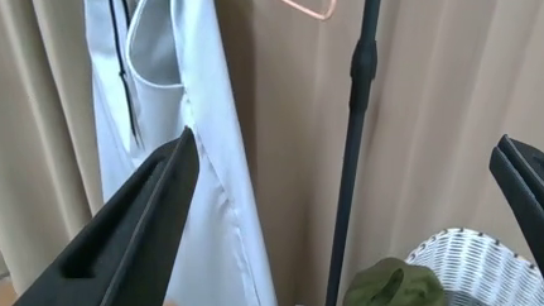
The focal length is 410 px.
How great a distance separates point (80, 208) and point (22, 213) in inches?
5.25

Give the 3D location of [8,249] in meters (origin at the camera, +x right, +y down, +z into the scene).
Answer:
(-0.666, 0.248, 1.097)

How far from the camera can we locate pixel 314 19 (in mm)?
720

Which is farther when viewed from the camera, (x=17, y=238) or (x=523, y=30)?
(x=17, y=238)

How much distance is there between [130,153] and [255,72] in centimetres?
27.8

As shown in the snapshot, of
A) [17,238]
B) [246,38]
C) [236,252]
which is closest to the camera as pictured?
[236,252]

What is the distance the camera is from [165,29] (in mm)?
419

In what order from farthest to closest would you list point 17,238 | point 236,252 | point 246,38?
1. point 17,238
2. point 246,38
3. point 236,252

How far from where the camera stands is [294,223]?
97.8cm

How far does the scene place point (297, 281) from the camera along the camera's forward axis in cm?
111.1

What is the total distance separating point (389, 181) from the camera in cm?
85.7

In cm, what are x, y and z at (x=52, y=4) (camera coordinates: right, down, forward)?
(-35.8, -24.3, 71.7)

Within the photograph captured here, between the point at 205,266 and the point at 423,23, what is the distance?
20.68 inches

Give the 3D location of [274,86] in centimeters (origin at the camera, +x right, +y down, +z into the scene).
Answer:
(0.7, -12.4, 78.4)

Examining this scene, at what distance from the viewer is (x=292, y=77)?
774mm

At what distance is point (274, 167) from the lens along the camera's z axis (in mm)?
889

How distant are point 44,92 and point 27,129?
0.351 feet

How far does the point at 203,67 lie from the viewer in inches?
16.51

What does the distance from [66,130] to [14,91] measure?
109 millimetres

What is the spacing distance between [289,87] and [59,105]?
0.437 m

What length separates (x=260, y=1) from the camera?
2.317ft

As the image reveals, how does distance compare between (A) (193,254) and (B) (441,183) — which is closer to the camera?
(A) (193,254)
